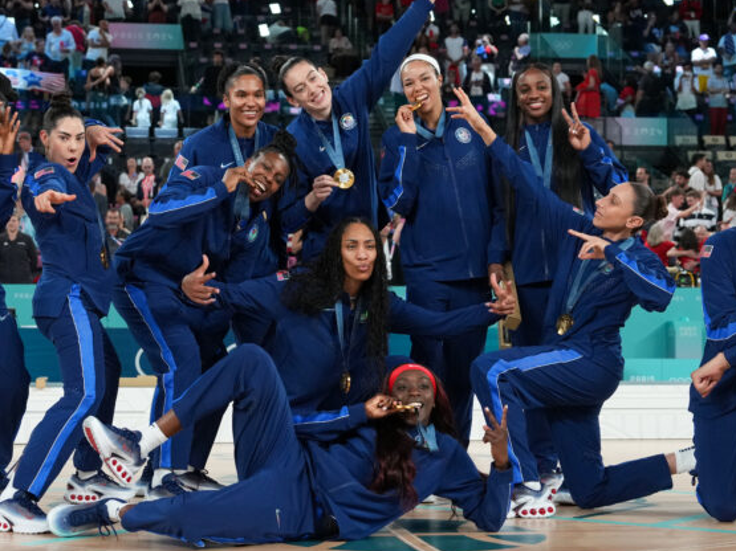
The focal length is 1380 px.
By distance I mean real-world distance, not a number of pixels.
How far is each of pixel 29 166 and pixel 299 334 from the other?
1.55m

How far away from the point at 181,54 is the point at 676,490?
40.6 ft

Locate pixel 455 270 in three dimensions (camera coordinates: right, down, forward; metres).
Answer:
(0.40, -0.02, 6.36)

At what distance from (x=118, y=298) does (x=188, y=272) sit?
43cm

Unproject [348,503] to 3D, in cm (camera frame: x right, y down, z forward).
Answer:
(-8, 86, 516)

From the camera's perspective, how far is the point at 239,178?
5.80 m

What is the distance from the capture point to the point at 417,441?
5276 millimetres

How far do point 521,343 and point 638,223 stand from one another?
2.98 feet

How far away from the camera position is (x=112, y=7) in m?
20.3

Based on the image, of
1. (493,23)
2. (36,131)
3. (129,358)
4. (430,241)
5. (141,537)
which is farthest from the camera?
(493,23)

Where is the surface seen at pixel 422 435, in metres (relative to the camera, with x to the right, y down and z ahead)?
(0.21, 0.61, 5.29)

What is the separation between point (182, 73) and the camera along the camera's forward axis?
17664 mm

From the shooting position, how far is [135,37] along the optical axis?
19.9 m

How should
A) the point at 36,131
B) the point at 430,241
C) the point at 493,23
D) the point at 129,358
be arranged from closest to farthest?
the point at 430,241 < the point at 129,358 < the point at 36,131 < the point at 493,23

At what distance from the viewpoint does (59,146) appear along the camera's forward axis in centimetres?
605

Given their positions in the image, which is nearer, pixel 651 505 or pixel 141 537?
pixel 141 537

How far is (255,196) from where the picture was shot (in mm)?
5886

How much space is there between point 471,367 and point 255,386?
1.30 m

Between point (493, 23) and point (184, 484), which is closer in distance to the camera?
point (184, 484)

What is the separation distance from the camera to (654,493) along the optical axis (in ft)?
22.1

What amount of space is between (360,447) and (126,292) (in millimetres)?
1552

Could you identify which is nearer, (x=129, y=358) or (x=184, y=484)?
(x=184, y=484)

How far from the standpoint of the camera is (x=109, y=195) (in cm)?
1399
